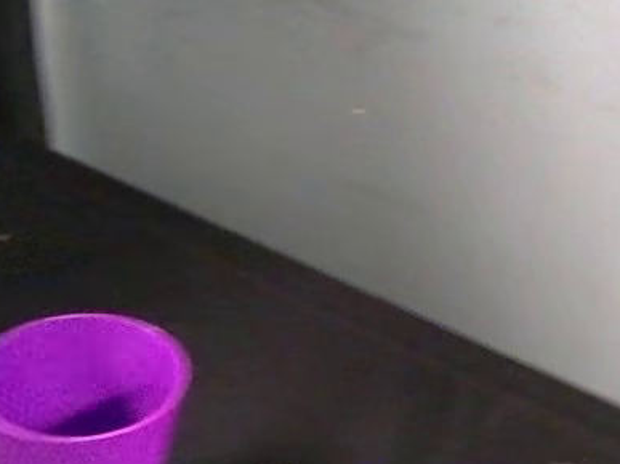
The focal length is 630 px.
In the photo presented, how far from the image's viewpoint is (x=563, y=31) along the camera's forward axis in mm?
606

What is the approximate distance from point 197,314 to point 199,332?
15mm

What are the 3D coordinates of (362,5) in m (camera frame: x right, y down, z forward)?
(0.060, -0.250, 0.704)

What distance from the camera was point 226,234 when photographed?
48.3 cm

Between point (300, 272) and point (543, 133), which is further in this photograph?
point (543, 133)

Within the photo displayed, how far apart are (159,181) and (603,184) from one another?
0.611 meters

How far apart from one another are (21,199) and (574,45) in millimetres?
511

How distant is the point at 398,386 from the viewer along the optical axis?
37.6 centimetres

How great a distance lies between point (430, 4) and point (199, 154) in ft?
1.251

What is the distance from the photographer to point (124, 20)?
2.890 ft

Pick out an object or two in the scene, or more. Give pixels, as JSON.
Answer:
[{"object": "cup", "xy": [77, 442]}]

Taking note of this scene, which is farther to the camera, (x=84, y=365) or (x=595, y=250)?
(x=595, y=250)

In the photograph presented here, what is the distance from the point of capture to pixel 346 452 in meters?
0.331

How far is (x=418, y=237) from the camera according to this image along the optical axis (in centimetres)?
75.8

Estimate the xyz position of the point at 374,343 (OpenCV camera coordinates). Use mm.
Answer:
(42, 72, 404)

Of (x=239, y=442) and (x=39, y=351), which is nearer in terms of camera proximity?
(x=39, y=351)

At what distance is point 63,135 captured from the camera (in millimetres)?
1019

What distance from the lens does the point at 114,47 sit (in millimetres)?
906
